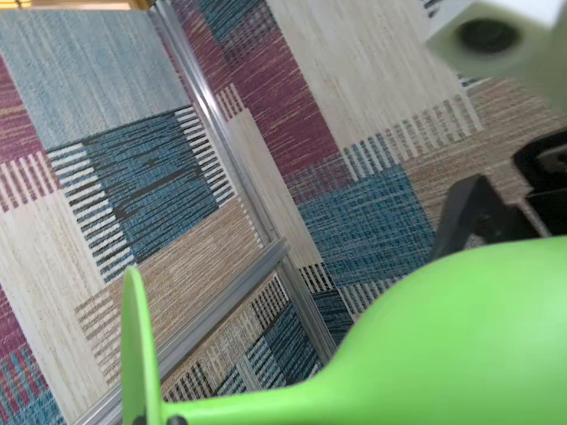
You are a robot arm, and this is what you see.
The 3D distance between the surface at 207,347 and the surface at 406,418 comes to 64.6 cm.
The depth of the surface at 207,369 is 69.7 cm.
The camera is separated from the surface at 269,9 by 75.9 cm.
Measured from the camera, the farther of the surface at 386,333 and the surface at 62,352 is the surface at 62,352.
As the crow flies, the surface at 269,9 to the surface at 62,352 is 65.6 cm.
